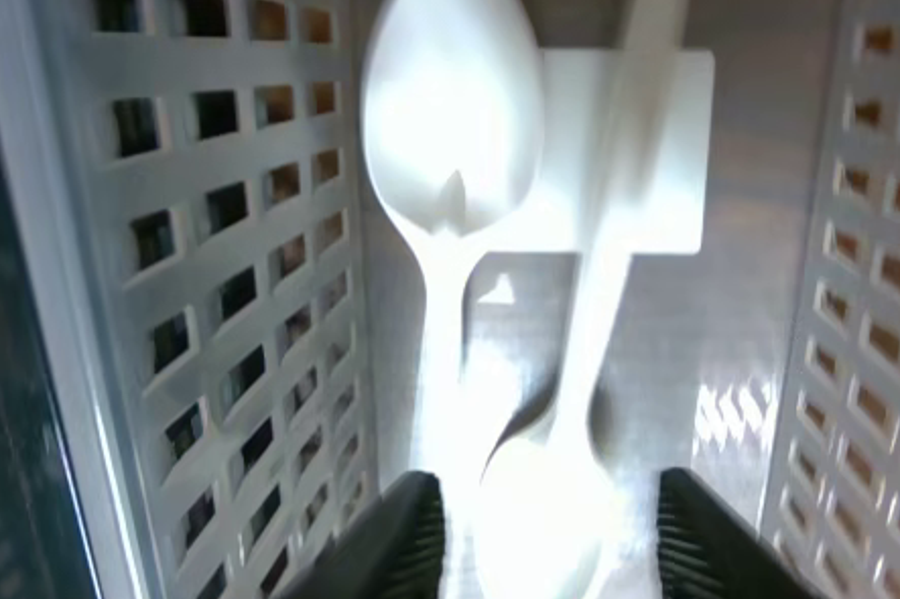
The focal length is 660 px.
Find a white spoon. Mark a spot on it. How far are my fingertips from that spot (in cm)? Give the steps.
Where the fingertips would meet: at (537, 523), depth ≈ 9.5 cm
White spoon: at (452, 114), depth ≈ 13.7 cm
Ahead = object depth − fingertip depth = 13.7 − 9.5 = 4.2 cm
Right of the fingertips ≈ -1.8 cm
Down from the fingertips ≈ -7.0 cm
Distance = √(ahead² + right² + down²) = √(4.2² + (-1.8)² + (-7.0)²) = 8.4 cm
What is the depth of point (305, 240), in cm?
12.7
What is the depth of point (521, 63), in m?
0.137
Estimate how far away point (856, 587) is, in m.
0.132
